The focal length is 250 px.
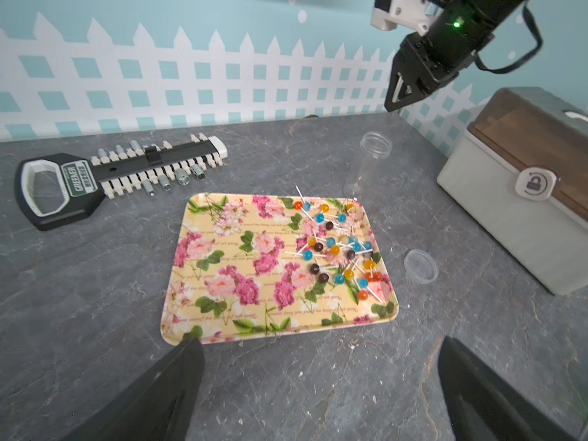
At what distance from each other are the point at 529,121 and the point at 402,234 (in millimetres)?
279

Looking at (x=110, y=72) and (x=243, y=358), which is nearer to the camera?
(x=243, y=358)

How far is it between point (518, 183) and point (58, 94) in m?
0.804

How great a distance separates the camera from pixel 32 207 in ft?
1.144

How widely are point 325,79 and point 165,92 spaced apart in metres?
0.380

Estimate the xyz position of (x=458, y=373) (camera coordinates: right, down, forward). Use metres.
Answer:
(0.054, 0.047, 0.076)

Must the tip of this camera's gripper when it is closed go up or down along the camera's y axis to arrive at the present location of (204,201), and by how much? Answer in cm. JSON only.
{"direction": "up", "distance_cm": 7.7}

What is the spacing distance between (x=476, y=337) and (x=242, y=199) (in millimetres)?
408

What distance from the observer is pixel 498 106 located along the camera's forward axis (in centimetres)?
41.5

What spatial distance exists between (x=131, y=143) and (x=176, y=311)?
30.9 centimetres

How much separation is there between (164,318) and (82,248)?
15.0 cm

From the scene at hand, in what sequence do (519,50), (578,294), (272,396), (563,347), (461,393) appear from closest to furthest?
(461,393), (272,396), (563,347), (578,294), (519,50)

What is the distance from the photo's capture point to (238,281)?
1.104ft

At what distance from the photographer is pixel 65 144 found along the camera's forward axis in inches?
17.66

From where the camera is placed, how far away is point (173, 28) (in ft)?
1.472

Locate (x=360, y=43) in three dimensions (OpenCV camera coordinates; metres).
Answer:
(0.175, -0.429, 0.609)

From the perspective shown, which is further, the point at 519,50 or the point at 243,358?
the point at 519,50

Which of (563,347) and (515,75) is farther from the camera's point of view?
(515,75)

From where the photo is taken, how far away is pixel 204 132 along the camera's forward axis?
53.0 centimetres

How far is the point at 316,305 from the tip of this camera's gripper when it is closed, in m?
0.243

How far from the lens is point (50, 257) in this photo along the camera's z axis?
1.080ft

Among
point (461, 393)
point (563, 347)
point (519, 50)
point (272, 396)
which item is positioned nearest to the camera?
point (461, 393)

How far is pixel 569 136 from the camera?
1.114 feet

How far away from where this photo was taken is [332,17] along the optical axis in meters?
0.539

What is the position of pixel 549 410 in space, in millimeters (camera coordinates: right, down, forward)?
(332, 232, 293)

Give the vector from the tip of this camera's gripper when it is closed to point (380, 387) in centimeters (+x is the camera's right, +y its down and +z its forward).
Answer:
(9.3, 13.6, 18.9)

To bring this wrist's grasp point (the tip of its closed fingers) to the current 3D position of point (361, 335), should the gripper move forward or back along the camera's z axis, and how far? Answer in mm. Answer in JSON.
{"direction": "forward", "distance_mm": 223}
